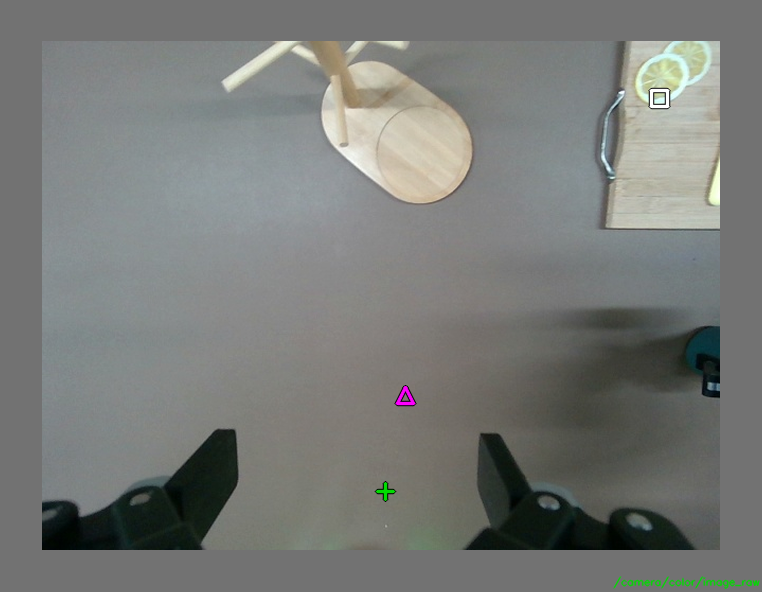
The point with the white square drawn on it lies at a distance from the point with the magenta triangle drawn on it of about 20.6 in.
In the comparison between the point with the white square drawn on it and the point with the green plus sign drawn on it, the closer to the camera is the point with the white square drawn on it.
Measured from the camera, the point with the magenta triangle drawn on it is 24.9 in away.
